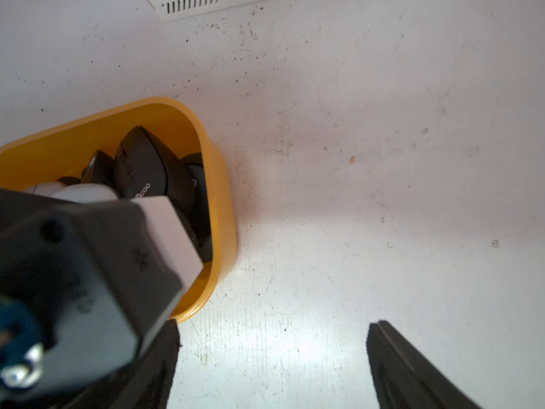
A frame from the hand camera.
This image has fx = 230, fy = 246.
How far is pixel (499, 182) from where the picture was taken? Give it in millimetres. 186 mm.
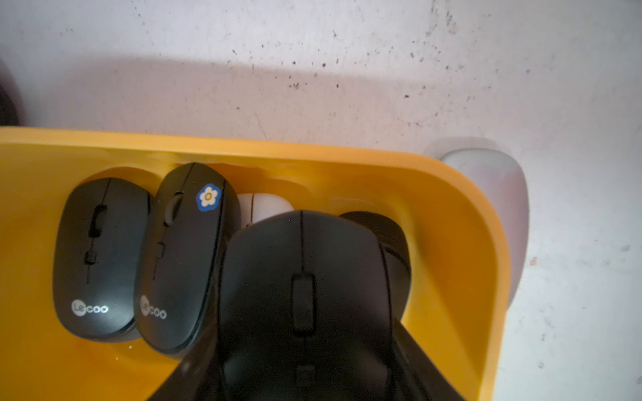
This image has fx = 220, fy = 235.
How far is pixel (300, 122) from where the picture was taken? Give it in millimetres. 150 mm.
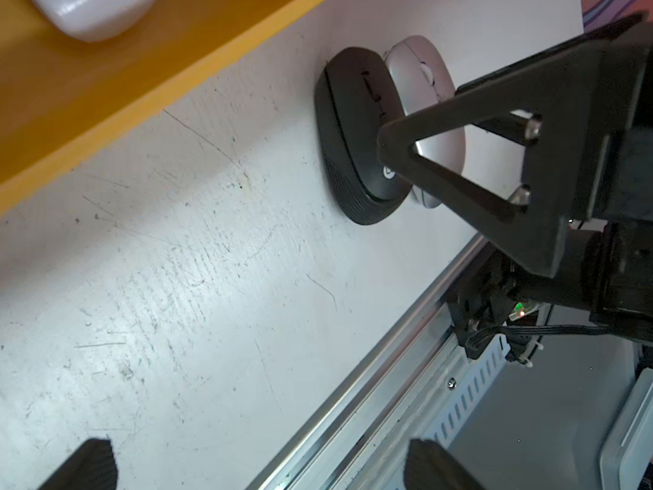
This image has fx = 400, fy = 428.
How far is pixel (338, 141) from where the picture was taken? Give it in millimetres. 227 mm.
